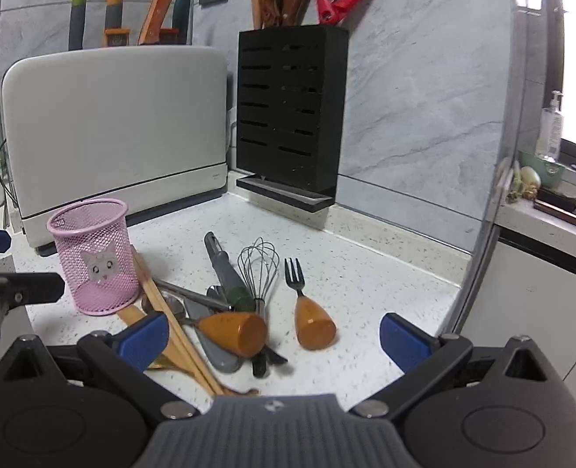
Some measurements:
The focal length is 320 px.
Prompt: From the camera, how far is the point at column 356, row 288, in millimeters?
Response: 364 mm

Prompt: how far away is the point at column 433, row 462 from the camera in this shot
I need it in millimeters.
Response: 36 mm

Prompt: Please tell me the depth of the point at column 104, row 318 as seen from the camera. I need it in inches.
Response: 11.3 in

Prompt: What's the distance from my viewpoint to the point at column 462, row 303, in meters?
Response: 0.803 m

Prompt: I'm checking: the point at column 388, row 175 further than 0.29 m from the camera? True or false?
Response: True

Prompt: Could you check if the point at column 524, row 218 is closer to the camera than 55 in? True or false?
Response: True

